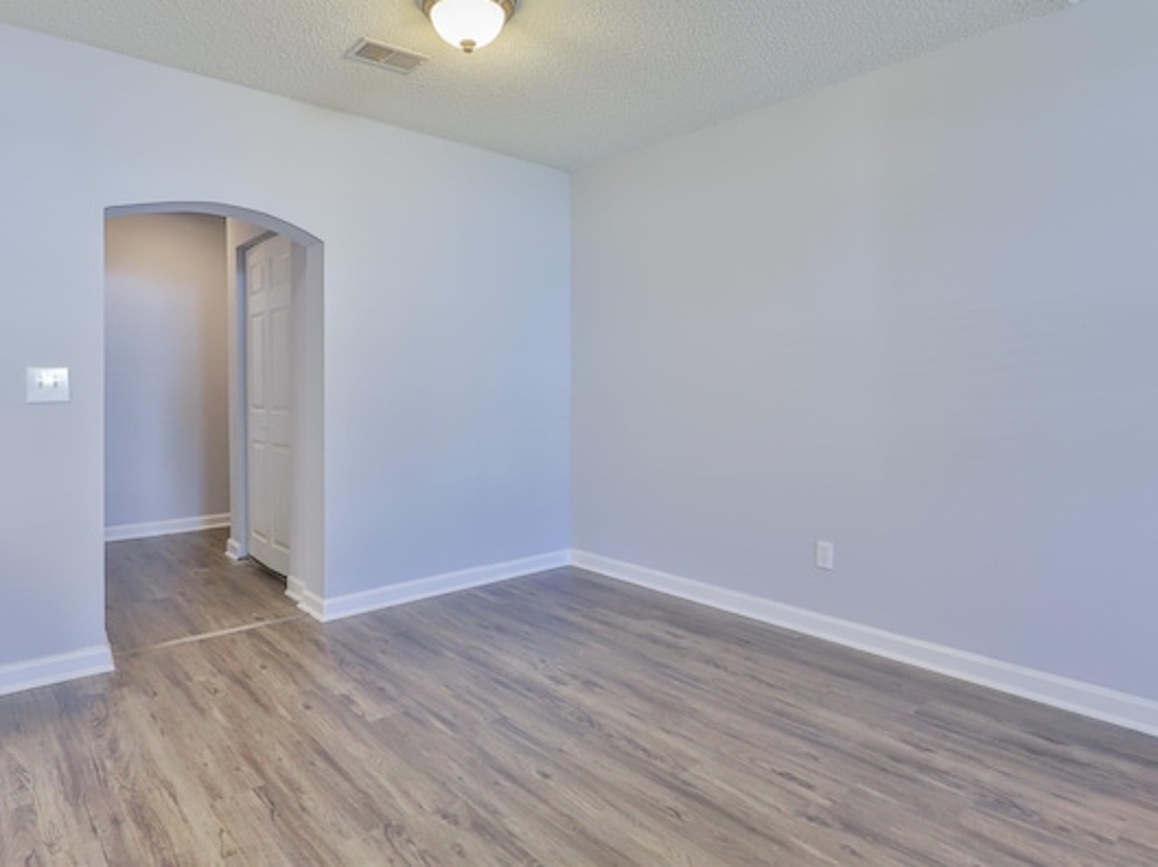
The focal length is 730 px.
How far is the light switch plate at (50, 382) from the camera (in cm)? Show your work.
Endpoints: (25, 385), (69, 385)
Real size ≈ 17.0 cm
Size in pixels = 69 - 25 = 44 px
Depth = focal length × real size / size in pixels = 730 × 17.0 / 44 = 282.0 cm
